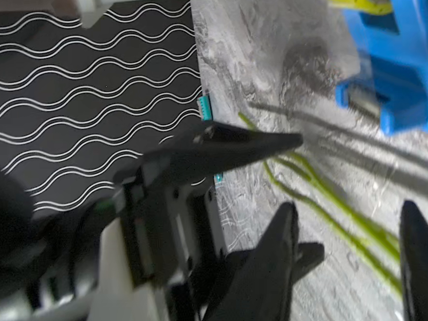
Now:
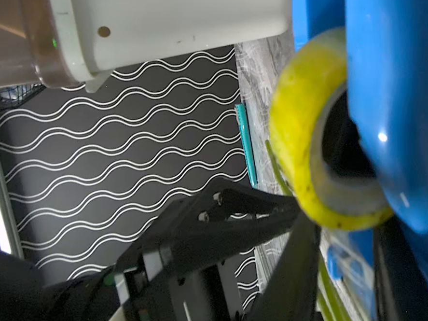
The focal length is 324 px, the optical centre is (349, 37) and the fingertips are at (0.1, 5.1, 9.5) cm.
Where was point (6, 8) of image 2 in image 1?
out of view
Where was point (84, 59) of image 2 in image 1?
out of view
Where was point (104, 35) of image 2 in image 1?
out of view
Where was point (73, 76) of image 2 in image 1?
[78, 1]
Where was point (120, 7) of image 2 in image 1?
out of view
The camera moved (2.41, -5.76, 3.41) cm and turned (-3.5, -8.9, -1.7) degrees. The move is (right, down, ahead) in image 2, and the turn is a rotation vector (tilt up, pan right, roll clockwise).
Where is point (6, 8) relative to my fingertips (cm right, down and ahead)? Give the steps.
In image 1: out of view, so can't triangulate
Estimated depth ≈ 16.4 cm
Right of the camera = (x - centre x) * depth / focal length = (6 - 349) * 16.4 / 324 = -17.4 cm
Down from the camera = (y - centre y) * depth / focal length = (8 - 37) * 16.4 / 324 = -1.5 cm
Offset = (right, down, depth) - fingertips = (-17.4, -1.5, 16.4) - (0.1, 5.1, 9.5) = (-17.5, -6.6, 6.9) cm
Between the fingers? no
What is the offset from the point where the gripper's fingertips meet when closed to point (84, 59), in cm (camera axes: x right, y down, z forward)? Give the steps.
In image 1: out of view, so can't triangulate
Estimated depth ≈ 17.9 cm
Right of the camera = (x - centre x) * depth / focal length = (84 - 349) * 17.9 / 324 = -14.6 cm
Down from the camera = (y - centre y) * depth / focal length = (59 - 37) * 17.9 / 324 = 1.2 cm
Offset = (right, down, depth) - fingertips = (-14.6, 1.2, 17.9) - (0.1, 5.1, 9.5) = (-14.7, -3.9, 8.4) cm
Between the fingers? no
